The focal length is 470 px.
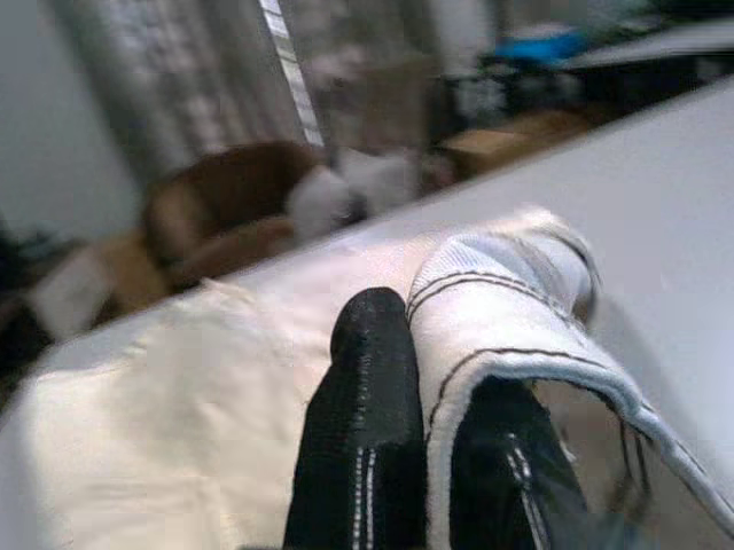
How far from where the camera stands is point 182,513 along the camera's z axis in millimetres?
262

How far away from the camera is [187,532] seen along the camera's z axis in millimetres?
250

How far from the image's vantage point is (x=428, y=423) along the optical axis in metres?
0.060

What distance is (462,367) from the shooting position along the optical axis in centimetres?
6.1

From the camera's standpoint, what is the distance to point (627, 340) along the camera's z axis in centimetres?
29.9

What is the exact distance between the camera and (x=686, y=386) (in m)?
0.253
